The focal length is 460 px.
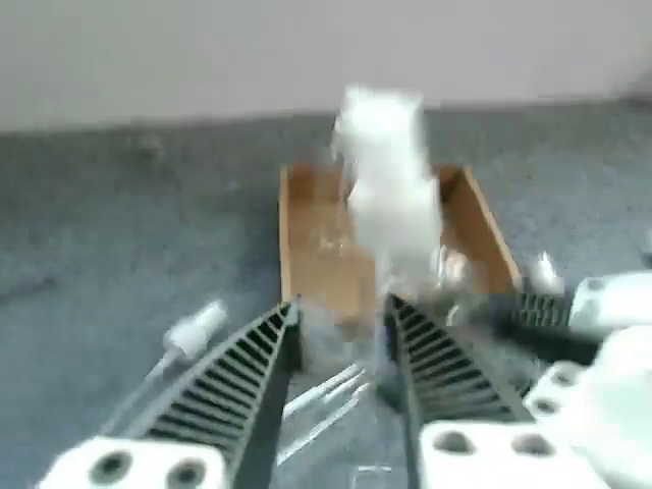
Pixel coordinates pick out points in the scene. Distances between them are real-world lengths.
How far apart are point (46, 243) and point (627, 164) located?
46.1cm

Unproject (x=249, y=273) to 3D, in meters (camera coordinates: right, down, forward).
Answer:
(-0.050, 0.019, 0.304)

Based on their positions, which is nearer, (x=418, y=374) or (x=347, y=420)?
(x=418, y=374)

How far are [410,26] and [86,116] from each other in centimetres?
32.9

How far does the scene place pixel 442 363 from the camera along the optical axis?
0.100 m

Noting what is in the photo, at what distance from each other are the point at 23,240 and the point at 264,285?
0.161 meters

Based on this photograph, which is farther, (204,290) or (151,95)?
(151,95)

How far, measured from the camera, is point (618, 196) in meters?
0.376

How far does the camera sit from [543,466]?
0.229 feet

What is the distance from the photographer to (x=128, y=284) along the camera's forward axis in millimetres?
291

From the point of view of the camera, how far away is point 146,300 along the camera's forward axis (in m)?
0.286

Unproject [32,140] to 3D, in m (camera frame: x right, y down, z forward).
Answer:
(-0.227, -0.081, 0.358)

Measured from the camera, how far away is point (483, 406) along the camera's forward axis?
0.281 ft

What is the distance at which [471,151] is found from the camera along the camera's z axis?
0.395 m

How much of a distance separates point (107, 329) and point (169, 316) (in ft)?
0.116

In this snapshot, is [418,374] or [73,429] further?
[73,429]

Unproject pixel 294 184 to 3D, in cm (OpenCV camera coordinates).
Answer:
(-2.3, -4.5, 34.8)

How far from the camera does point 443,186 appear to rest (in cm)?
36.4

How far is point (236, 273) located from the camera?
0.303m

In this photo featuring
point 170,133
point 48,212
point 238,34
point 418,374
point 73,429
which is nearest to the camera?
point 418,374

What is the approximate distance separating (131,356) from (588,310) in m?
0.233

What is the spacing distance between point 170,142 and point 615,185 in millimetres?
367

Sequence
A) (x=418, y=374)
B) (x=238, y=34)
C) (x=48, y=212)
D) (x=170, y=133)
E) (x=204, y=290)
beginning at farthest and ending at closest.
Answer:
(x=238, y=34) > (x=170, y=133) > (x=48, y=212) > (x=204, y=290) > (x=418, y=374)
